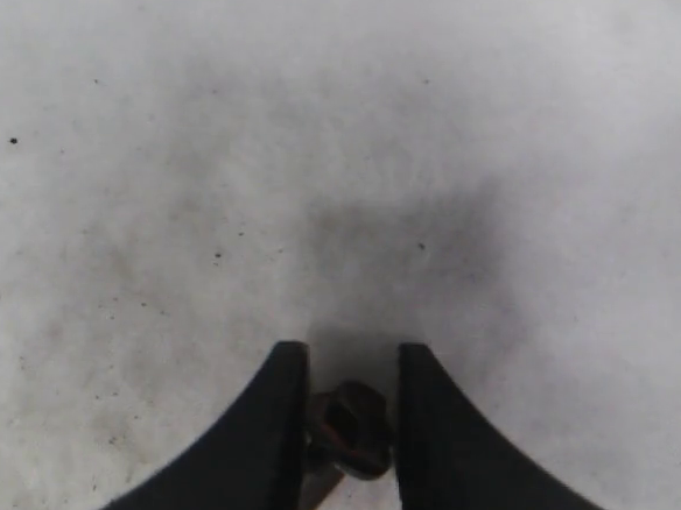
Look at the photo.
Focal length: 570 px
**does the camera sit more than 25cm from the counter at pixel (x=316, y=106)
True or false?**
false

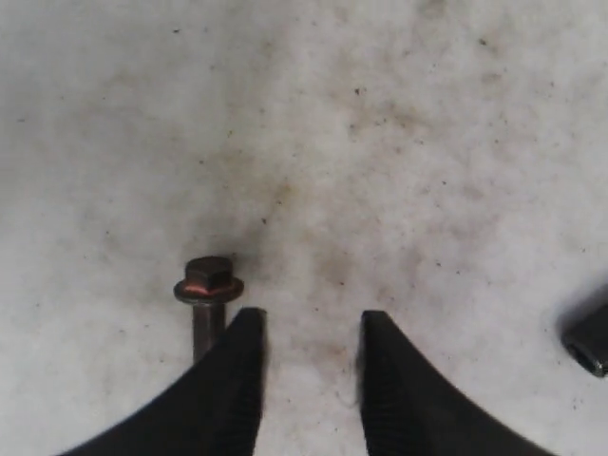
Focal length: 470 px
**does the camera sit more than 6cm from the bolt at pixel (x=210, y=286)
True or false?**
true

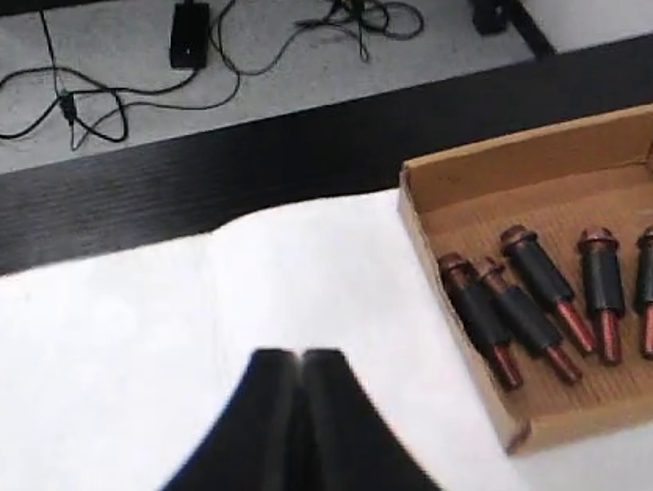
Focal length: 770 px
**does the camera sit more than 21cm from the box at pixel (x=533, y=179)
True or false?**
true

